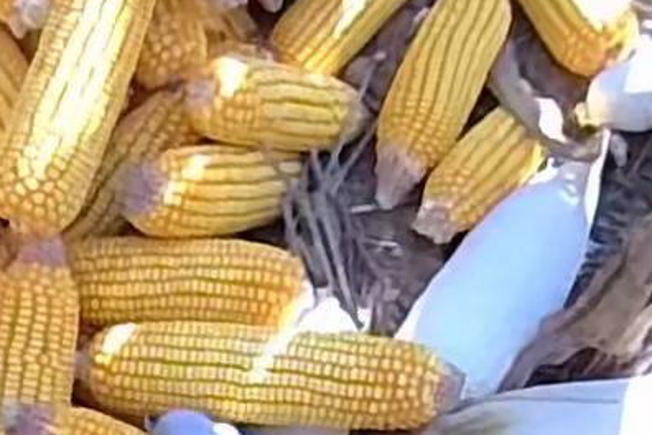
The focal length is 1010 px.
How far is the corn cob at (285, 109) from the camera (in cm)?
63.2
